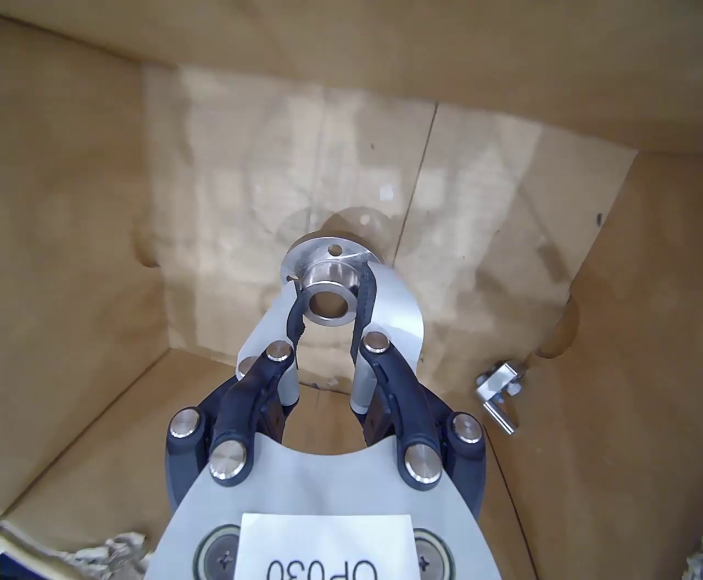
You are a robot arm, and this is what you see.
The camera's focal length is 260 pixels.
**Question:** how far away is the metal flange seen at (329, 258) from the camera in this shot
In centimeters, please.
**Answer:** 14.2 cm.

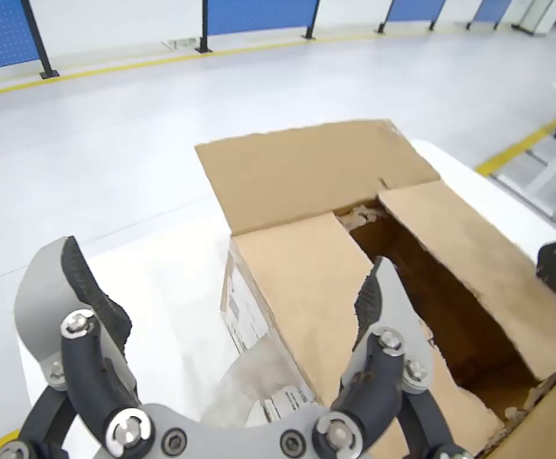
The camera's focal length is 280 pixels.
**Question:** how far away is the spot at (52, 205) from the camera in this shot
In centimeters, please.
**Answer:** 120.6 cm.

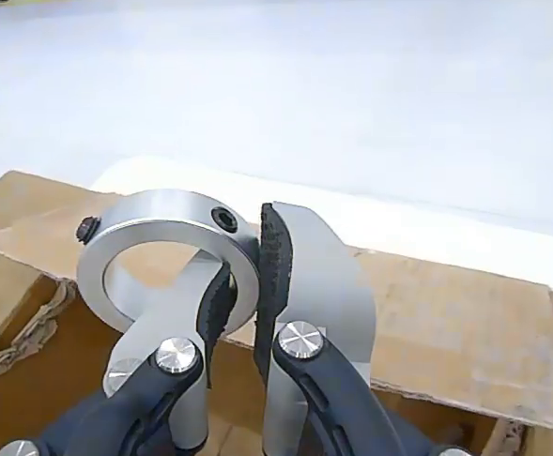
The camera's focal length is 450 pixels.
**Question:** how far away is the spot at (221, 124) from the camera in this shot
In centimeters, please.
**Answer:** 188.7 cm.

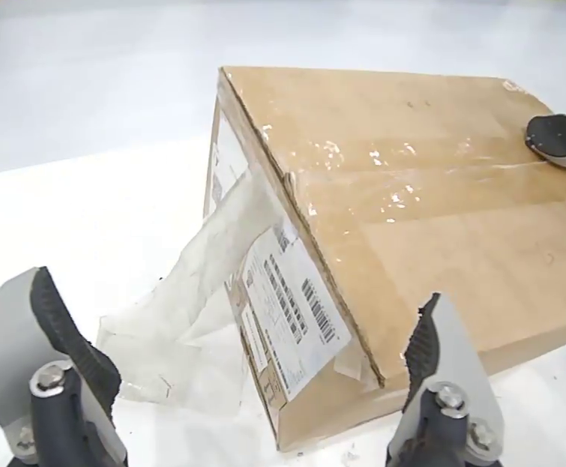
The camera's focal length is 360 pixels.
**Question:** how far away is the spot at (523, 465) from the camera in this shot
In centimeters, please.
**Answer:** 29.2 cm.

